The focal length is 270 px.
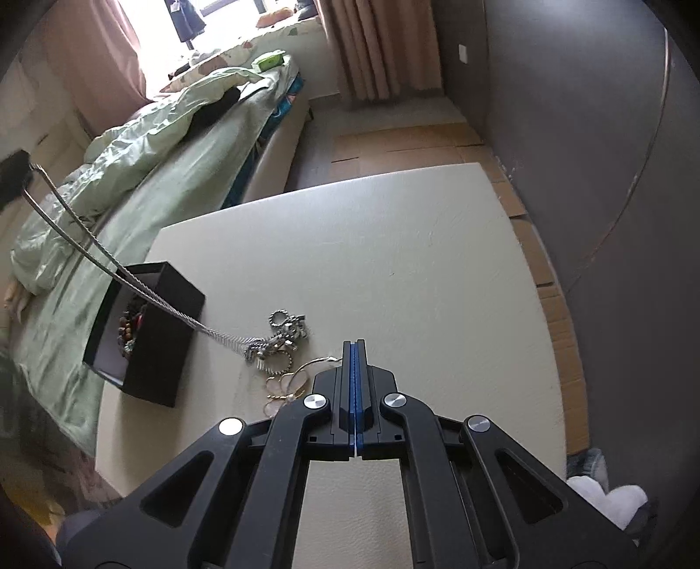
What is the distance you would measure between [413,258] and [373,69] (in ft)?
4.763

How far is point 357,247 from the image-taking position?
22.0cm

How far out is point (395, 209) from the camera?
0.763 feet

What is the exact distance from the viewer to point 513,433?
0.117 m

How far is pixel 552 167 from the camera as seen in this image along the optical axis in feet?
1.660

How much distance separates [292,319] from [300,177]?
3.335 ft

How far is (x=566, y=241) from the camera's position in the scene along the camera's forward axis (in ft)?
1.677

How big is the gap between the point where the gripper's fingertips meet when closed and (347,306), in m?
0.067

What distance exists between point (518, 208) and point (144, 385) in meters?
0.962

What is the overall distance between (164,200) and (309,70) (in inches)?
54.55

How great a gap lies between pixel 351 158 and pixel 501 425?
3.695 feet

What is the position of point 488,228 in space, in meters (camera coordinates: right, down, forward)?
(0.113, -0.043, 0.197)

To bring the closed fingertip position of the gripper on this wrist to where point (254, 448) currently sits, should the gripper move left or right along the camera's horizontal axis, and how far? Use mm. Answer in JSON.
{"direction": "left", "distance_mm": 29}

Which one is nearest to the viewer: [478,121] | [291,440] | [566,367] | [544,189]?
[291,440]

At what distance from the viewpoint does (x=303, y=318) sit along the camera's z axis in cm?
19.6

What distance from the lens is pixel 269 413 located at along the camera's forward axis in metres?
0.161

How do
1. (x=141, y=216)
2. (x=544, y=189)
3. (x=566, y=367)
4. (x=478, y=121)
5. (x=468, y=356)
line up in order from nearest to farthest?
1. (x=468, y=356)
2. (x=141, y=216)
3. (x=566, y=367)
4. (x=544, y=189)
5. (x=478, y=121)

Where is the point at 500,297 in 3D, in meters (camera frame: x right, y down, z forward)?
(0.103, 0.012, 0.165)

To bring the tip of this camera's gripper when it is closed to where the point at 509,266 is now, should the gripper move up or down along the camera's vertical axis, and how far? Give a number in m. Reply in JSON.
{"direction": "up", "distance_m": 0.047}

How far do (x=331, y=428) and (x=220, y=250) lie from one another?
0.806 ft

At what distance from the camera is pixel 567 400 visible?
0.420 metres

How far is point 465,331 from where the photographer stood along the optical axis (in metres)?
0.161

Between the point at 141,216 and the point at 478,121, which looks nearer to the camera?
the point at 141,216

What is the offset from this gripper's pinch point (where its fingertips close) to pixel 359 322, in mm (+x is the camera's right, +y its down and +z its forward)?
(5, -8, 56)

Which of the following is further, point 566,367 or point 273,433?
point 566,367

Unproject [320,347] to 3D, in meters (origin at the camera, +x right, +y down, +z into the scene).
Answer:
(-0.021, 0.046, 0.181)
